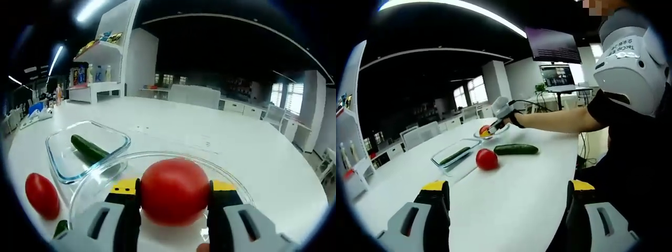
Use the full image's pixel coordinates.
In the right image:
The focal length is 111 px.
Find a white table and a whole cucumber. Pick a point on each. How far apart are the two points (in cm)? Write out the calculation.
White table: at (514, 194), depth ≈ 20.7 cm
Whole cucumber: at (516, 150), depth ≈ 36.1 cm
Gap in the image plane ≈ 7.0 cm
Depth gap = 36.1 - 20.7 = 15.4 cm
Total distance = √(gap in the image plane² + depth gap²) = √(7.0² + 15.4²) = 16.9 cm
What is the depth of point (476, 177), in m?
0.29
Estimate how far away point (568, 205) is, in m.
0.06
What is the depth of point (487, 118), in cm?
120.5
